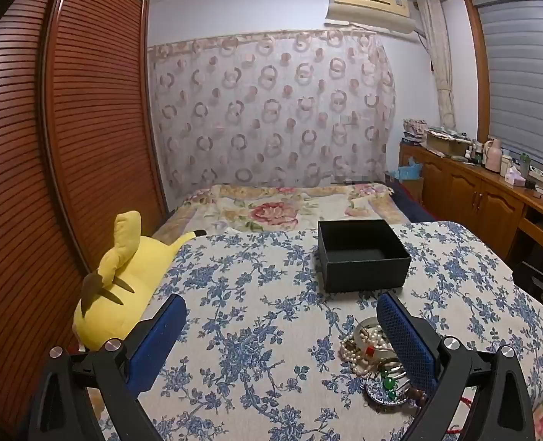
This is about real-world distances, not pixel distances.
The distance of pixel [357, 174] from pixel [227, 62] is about 1.66 m.
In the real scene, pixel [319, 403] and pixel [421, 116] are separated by 2.66 m, point to point.
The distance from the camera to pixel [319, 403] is 0.18 m.
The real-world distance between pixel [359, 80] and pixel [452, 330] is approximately 2.24 m.
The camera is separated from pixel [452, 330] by 0.22 m.
